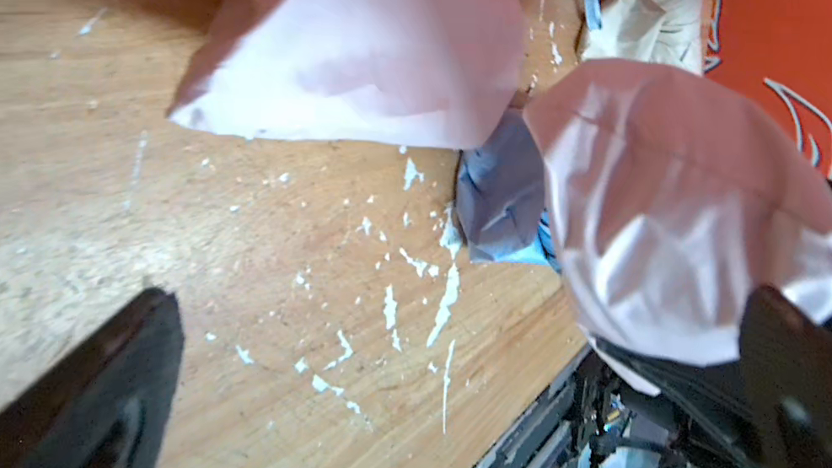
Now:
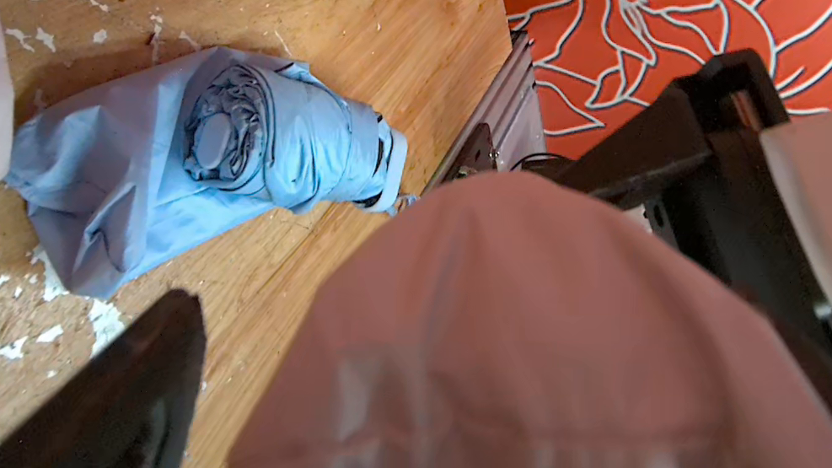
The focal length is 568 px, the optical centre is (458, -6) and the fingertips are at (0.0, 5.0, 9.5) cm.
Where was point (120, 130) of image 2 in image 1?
[538, 145]
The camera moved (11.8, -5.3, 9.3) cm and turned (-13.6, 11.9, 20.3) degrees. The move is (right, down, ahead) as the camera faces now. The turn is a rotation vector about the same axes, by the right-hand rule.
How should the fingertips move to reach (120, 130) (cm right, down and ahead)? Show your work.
Same point in image 1: (538, 145)
Lens distortion: small
Corrected for the turn = (538, 145) rotated by (13.6, -11.9, -20.3) degrees = (443, -7)
Disparity in x = 443 − 120 = 323 px
Pixels from centre = 443 − 458 = -15 px
Depth = (focal length × move right − pixels from centre × move ahead) / disparity = (568 × 11.8 − (-15) × 9.3) / 323 = (6702.4 − (-139.5)) / 323 = 6841.9 / 323 = 21.2 cm
Right of the camera ≈ -12.7 cm
Down from the camera ≈ 4.8 cm
From the fingertips = (right, down, depth) − fingertips = (-12.7, 4.8, 21.2) − (0.0, 5.0, 9.5) = (-12.7, -0.2, 11.7) cm
Is that point where the fingertips would close? no
